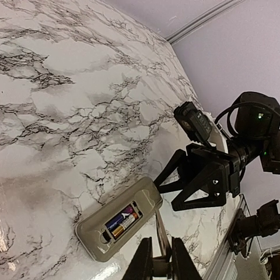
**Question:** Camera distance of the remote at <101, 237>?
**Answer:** around 18.2 cm

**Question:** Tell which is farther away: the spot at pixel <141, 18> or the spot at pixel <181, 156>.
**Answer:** the spot at pixel <141, 18>

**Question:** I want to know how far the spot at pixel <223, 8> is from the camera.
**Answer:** around 64.7 cm

